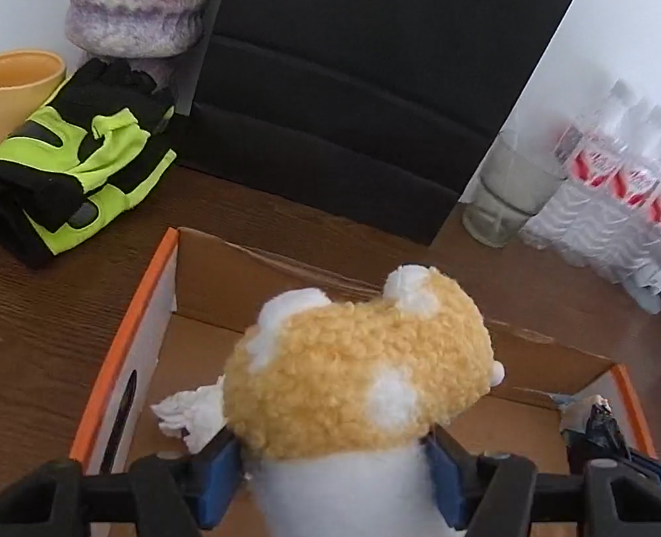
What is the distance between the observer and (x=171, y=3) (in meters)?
0.347

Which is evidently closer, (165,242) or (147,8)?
(165,242)

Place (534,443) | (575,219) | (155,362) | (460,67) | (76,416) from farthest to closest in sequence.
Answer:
(575,219) > (460,67) > (534,443) > (155,362) > (76,416)

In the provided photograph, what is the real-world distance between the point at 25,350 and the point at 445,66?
0.363 m

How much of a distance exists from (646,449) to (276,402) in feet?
0.913

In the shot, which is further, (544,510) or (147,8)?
(147,8)

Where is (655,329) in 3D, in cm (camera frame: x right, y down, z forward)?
(42.2, 7.0, 53.6)

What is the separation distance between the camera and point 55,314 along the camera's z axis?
0.916 ft

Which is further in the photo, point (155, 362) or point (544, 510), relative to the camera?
point (155, 362)

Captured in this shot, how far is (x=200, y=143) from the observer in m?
0.419

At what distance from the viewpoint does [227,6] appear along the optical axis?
0.345m

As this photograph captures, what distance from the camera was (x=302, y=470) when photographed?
12.0 centimetres

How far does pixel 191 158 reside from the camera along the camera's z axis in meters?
0.428

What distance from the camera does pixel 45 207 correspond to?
27.9cm

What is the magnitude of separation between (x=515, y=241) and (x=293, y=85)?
12.47 inches

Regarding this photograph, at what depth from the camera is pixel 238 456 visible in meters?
0.126

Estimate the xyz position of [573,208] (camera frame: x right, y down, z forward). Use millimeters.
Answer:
(274, -73, 510)

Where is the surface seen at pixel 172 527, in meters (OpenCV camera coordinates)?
(-0.026, 0.042, 0.069)

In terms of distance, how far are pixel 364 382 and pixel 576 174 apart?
1.509 feet

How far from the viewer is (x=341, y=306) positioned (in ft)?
0.470

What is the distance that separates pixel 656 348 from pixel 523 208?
10.03 inches

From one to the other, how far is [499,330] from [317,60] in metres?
0.249

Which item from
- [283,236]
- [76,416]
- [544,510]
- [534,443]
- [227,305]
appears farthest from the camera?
[283,236]
